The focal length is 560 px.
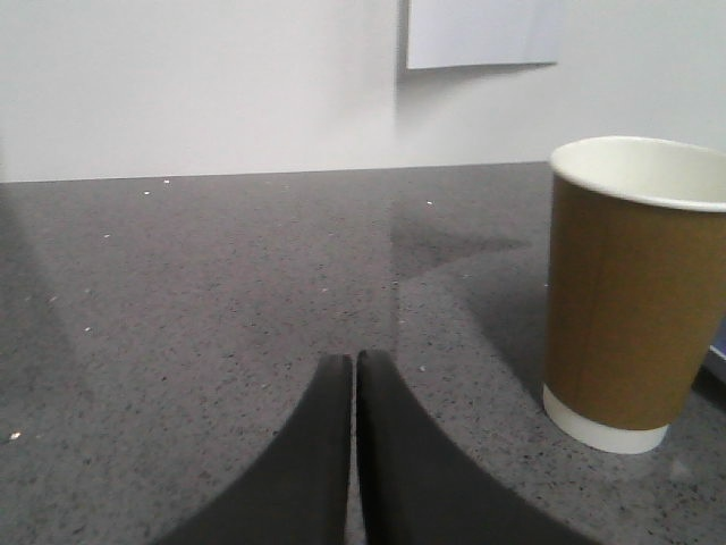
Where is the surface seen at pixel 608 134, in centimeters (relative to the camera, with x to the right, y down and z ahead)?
(32.2, -14.0, 70.0)

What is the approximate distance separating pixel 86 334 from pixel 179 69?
0.343 m

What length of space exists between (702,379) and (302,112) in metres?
0.466

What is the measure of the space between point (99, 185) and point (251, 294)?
302mm

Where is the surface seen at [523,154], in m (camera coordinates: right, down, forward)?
(0.216, -0.114, 0.695)

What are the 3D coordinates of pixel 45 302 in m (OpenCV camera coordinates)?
(-0.209, 0.038, 0.390)

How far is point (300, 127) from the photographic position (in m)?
0.643

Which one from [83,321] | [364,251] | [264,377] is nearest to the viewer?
[264,377]

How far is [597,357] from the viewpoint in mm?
248

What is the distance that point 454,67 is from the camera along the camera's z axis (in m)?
0.632

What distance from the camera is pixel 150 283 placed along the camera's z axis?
0.415 metres

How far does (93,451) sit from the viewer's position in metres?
0.266

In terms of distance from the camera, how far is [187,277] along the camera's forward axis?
42.5cm

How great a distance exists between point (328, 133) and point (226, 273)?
0.903 feet

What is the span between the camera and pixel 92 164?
2.057ft

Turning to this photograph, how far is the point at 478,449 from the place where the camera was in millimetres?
270

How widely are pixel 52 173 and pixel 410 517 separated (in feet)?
2.171

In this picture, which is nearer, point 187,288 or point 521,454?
point 521,454

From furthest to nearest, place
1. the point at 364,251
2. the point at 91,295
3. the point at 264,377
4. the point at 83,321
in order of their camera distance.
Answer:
the point at 364,251
the point at 91,295
the point at 83,321
the point at 264,377

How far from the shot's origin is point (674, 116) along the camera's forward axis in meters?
0.702

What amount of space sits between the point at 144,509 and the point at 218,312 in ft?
0.510

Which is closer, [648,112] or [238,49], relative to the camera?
[238,49]

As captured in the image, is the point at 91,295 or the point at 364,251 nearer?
the point at 91,295
